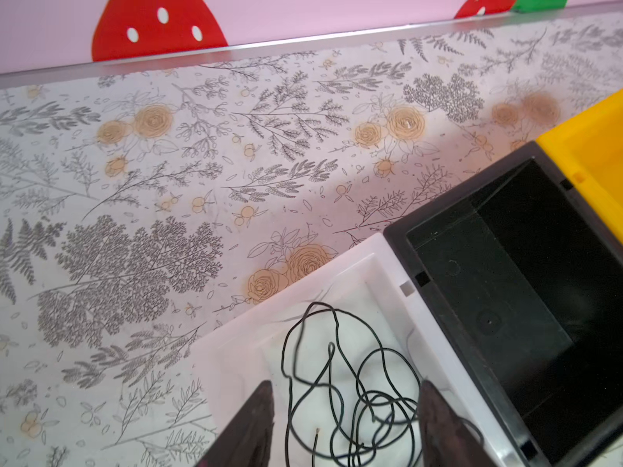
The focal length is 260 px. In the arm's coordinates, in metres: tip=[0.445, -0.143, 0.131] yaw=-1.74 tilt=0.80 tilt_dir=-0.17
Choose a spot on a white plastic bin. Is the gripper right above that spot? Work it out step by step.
White plastic bin: at (307, 278)
Spot straight below the gripper: (344, 366)
Error right in the image ≈ -0.021 m
Error up in the image ≈ 0.049 m
Image right, in the arm's axes = (cos(yaw), sin(yaw)) = (cos(-1.74), sin(-1.74)) = (-0.168, -0.986)
Image up, in the arm's axes = (-sin(yaw), cos(yaw)) = (0.986, -0.168)
Move = error right * image right + error up * image up = -0.021 * (-0.168, -0.986) + 0.049 * (0.986, -0.168) = (0.052, 0.012) m
Target = tip + move = (0.445, -0.143) + (0.052, 0.012) = (0.497, -0.131) m
Distance to move = sqrt(0.052^2 + 0.012^2) = 0.053 m
Lined up (within 0.02 m)? 0.053 >= 0.02, so no
